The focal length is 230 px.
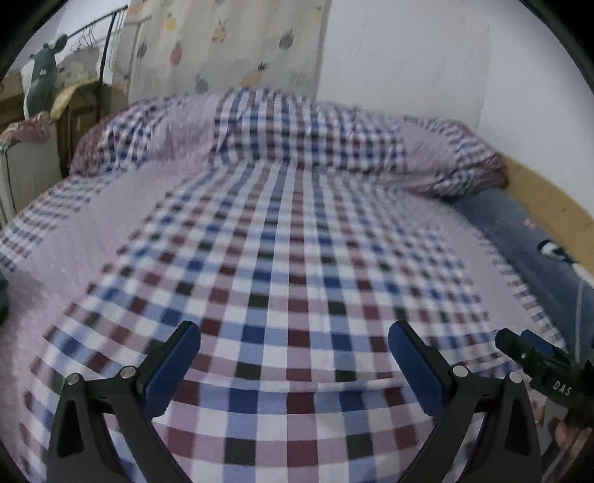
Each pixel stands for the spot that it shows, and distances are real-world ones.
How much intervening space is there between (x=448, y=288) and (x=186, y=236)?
50.3 centimetres

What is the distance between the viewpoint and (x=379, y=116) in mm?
746

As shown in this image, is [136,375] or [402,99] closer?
[136,375]

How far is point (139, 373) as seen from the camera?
6.2 cm

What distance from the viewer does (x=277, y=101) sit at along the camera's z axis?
0.675 m

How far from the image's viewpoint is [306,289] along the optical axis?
1.038 feet

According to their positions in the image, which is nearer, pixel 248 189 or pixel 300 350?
pixel 300 350

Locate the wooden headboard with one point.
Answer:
(557, 200)

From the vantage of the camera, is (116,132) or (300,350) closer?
(300,350)

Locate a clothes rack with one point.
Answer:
(104, 48)

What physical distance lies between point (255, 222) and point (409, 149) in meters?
0.641

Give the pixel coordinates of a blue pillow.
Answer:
(519, 230)

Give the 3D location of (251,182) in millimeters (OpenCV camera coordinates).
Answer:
(-110, -196, 572)

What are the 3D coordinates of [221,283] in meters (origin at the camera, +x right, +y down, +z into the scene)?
(-0.099, 0.037, 0.302)

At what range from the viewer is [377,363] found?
237 mm

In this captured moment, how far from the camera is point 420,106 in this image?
938 millimetres

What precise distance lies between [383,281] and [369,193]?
396 millimetres

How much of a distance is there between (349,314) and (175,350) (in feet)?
0.807

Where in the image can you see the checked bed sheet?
(282,260)

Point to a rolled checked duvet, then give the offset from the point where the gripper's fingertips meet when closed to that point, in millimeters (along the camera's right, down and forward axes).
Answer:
(297, 129), offset (11, -438, 515)

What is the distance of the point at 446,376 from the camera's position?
0.061 meters

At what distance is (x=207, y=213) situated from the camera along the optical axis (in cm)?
43.4
